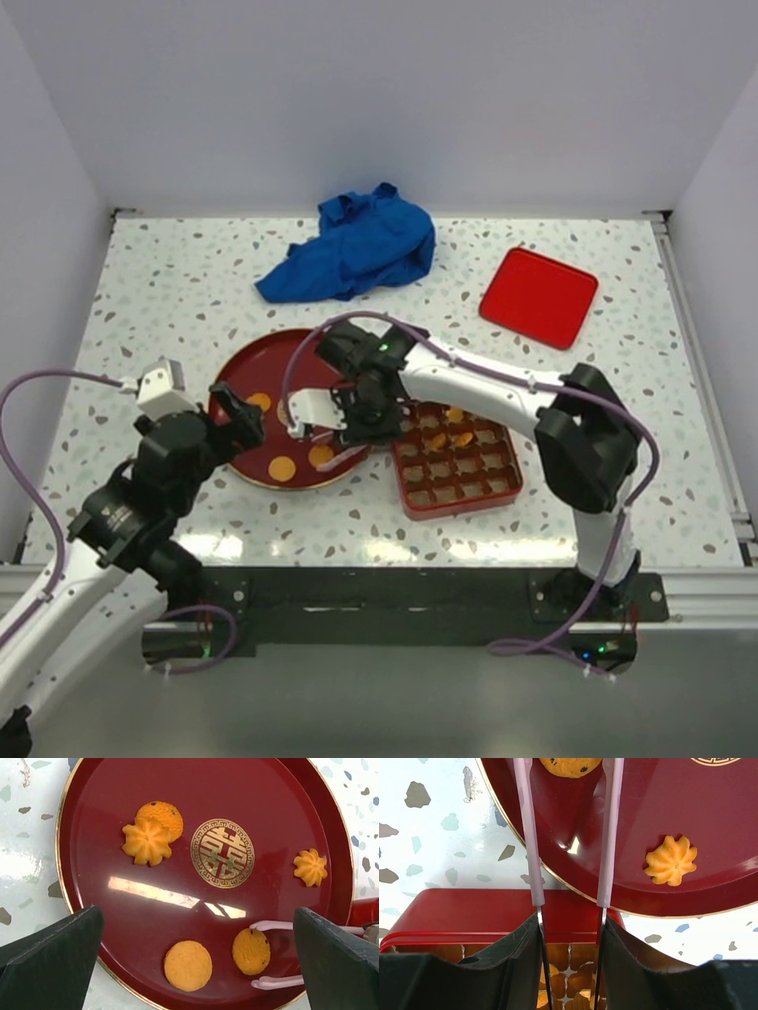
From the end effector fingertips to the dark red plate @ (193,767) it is 219 mm.
